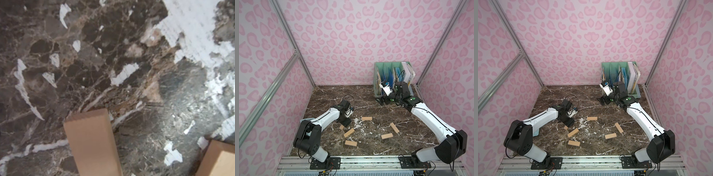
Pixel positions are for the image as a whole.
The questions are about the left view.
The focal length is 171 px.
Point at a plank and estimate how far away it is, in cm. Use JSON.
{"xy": [96, 169], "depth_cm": 12.0}
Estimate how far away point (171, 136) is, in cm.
12.6
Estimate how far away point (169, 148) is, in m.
0.129
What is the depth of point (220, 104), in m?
0.116
